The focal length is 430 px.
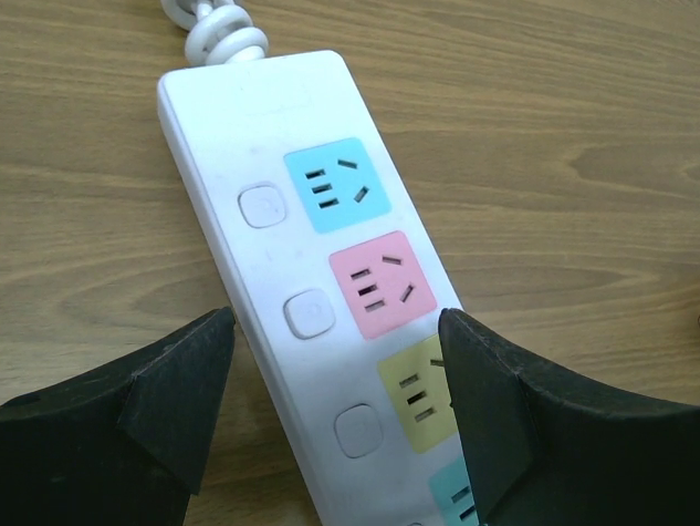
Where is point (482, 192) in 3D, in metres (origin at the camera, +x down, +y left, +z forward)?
(-0.037, -0.070, 0.229)

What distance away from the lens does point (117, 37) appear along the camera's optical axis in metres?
0.19

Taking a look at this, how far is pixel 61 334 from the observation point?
14.8 cm

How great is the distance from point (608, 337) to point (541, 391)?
0.18 m

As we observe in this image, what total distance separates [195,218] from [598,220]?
8.77 inches

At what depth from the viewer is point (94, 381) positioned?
85mm

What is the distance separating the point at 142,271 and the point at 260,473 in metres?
0.09

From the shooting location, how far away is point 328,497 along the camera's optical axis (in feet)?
0.44

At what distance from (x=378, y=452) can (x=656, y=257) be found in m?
0.22

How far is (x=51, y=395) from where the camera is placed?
7.7cm

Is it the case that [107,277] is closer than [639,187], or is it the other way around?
[107,277]

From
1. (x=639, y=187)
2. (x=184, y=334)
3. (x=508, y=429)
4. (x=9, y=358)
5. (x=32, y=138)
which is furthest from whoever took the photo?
(x=639, y=187)

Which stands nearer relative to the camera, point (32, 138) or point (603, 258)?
point (32, 138)

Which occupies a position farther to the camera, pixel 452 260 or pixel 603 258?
pixel 603 258

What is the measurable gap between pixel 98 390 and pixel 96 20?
17.9 centimetres

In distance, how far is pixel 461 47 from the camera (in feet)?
0.85

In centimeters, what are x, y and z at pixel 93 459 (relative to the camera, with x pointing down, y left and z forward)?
(3.2, 4.2, 7.0)

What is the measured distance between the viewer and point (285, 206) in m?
0.16

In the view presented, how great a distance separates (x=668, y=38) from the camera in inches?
13.45

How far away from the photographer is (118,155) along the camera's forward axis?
6.81 inches

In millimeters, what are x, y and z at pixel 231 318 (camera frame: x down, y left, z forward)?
(19, 41, 150)

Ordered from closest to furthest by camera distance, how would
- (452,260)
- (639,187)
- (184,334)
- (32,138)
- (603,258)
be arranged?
(184,334) → (32,138) → (452,260) → (603,258) → (639,187)

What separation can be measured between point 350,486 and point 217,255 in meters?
0.09
